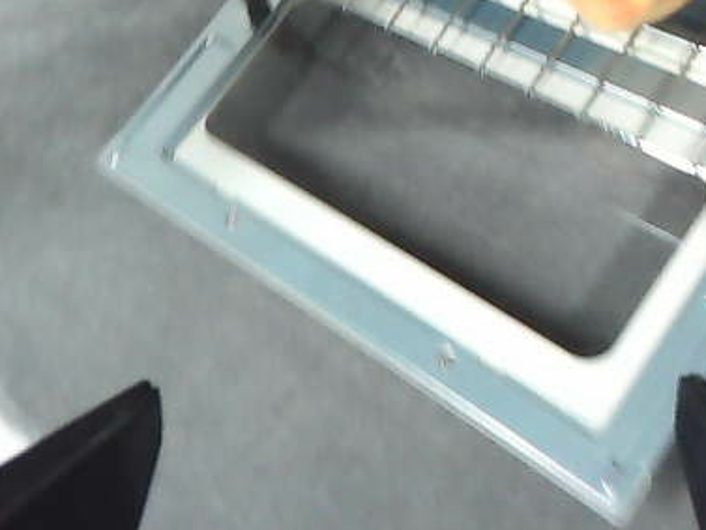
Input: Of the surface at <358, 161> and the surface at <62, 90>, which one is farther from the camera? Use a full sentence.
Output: From the camera's viewpoint, the farther of the surface at <62, 90> and the surface at <358, 161> is the surface at <62, 90>.
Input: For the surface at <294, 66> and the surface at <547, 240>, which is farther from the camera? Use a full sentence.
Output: Comparing the surface at <547, 240> and the surface at <294, 66>, the more distant object is the surface at <294, 66>.
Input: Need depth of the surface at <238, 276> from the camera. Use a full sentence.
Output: In camera coordinates, the surface at <238, 276> has a depth of 42.2 centimetres.
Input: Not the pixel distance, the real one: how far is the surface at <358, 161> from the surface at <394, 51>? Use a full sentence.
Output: A straight line from the surface at <358, 161> to the surface at <394, 51> would be 6.4 centimetres long.
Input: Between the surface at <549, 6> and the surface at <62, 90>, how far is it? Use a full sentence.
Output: A string stretched from the surface at <62, 90> to the surface at <549, 6> would measure 29.3 centimetres.
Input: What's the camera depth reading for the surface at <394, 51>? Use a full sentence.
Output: In this image, the depth of the surface at <394, 51> is roughly 43.3 centimetres.
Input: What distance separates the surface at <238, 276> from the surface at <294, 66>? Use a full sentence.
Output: Going straight from the surface at <238, 276> to the surface at <294, 66> covers 11.9 centimetres.
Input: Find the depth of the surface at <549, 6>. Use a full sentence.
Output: The surface at <549, 6> appears at a camera distance of 35.8 centimetres.
